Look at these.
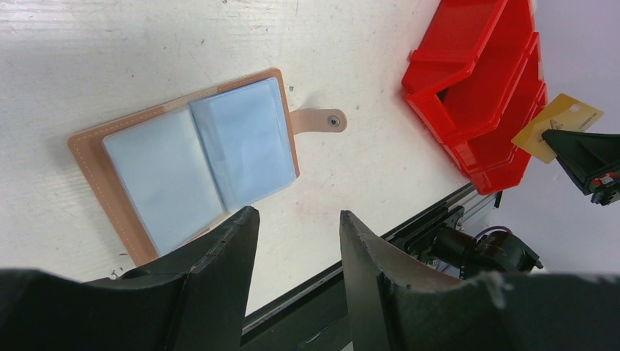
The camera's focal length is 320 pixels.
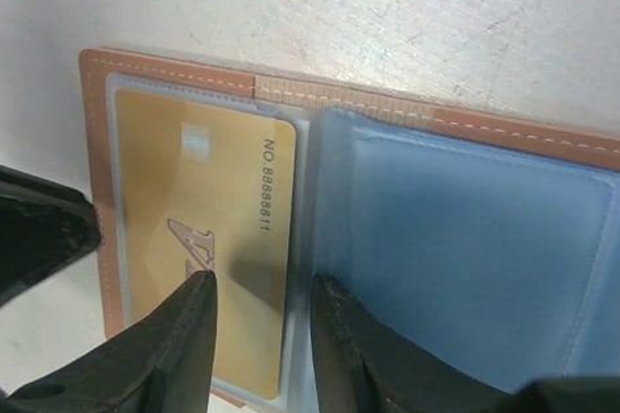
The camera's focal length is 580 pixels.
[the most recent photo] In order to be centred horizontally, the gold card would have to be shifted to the right.
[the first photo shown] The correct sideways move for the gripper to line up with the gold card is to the right.
